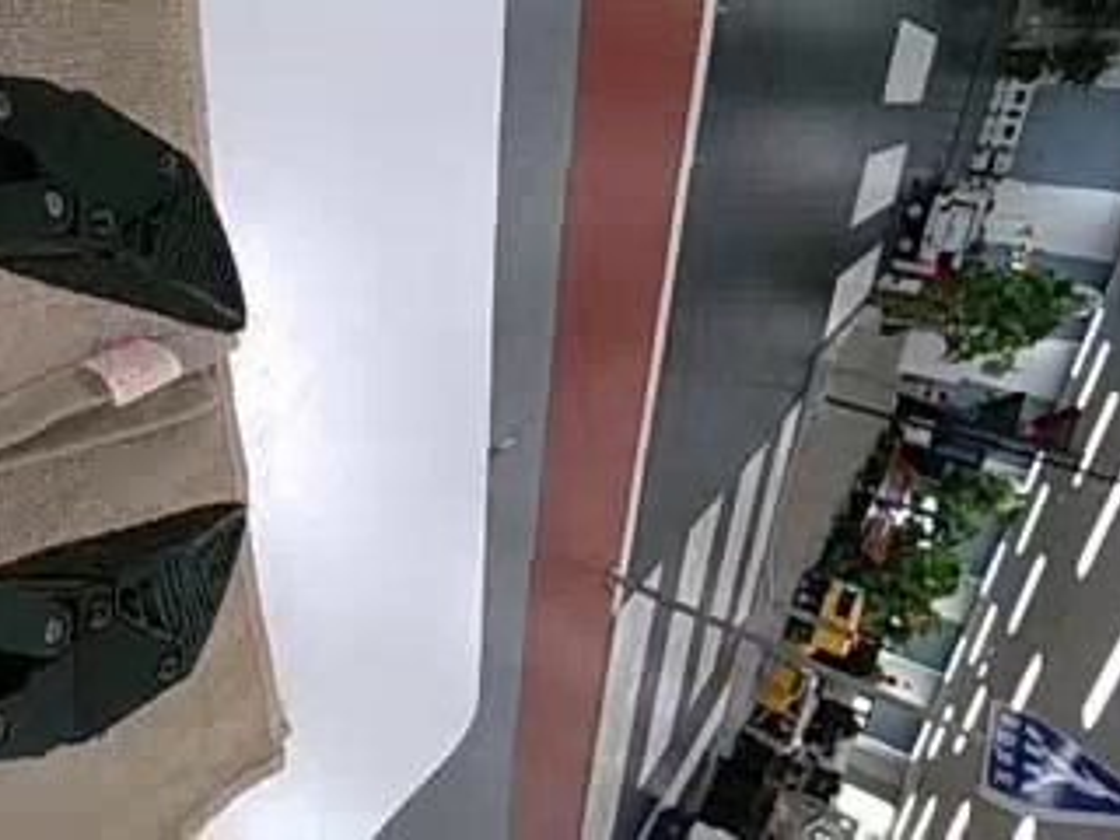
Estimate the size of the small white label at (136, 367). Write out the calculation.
Real size: about 2.7 cm
Opposite edges: (106, 383), (168, 352)
Size in pixels = sqrt((168 - 106)^2 + (383 - 352)^2) = 69 px
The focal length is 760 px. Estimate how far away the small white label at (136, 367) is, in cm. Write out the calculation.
Distance from the camera = focal length * real size / size in pixels = 760 * 2.7 / 69 = 29.7 cm
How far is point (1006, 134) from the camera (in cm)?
1095.1
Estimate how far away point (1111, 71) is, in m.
10.32
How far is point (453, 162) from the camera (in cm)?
43.7
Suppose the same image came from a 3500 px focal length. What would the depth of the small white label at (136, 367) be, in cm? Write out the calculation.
Distance from the camera = focal length * real size / size in pixels = 3500 * 2.7 / 69 = 137.0 cm
